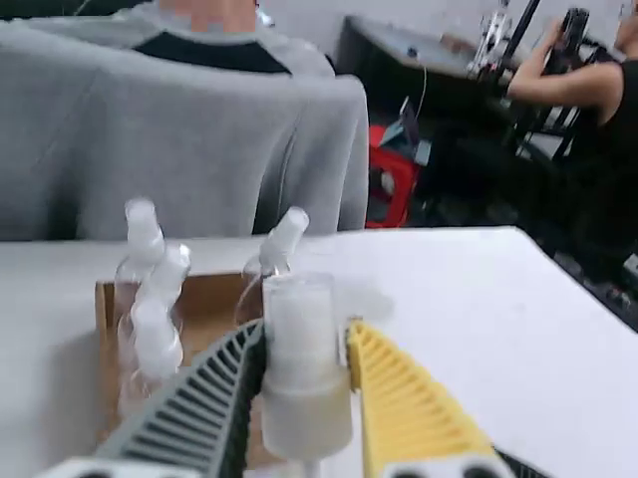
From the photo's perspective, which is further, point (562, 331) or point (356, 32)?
point (356, 32)

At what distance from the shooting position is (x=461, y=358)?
1.539ft

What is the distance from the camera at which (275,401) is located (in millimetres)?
121

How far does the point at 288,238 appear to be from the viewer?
344 millimetres

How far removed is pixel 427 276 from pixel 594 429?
0.24m

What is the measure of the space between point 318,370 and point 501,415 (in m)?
0.37

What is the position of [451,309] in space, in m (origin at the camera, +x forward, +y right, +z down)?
(0.534, 0.155, 0.082)

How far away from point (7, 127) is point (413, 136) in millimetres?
1393

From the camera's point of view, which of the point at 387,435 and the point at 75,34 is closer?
the point at 387,435

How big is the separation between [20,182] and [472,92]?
6.058 ft

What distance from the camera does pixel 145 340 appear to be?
0.875 feet

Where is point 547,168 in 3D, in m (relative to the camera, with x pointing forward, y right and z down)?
(1.640, 0.826, -0.257)

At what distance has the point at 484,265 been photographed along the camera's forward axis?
0.64 meters

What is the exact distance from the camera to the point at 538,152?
167.0 centimetres

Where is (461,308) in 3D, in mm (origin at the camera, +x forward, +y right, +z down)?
(540, 169, 82)

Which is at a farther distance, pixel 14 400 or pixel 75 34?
pixel 75 34

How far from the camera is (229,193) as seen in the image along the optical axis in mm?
502

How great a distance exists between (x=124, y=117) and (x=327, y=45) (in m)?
1.99

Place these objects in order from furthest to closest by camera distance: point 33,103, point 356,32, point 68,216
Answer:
point 356,32
point 68,216
point 33,103

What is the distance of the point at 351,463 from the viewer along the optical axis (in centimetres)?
34.7

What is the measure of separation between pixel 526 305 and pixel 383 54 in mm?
1501

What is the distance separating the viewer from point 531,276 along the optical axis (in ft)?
2.11

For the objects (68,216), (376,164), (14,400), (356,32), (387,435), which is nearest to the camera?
(387,435)
